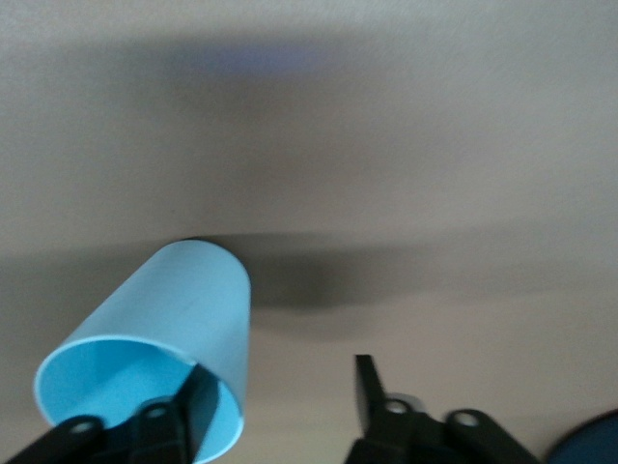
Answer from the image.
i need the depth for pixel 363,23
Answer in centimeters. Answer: 14.6 centimeters
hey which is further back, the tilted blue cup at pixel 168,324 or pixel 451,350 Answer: pixel 451,350
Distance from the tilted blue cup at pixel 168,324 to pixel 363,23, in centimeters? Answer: 13.6 centimeters
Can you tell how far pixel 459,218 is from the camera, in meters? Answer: 0.187 meters
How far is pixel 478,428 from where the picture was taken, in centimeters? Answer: 10.0 centimeters
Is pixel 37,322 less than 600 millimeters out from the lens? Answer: yes
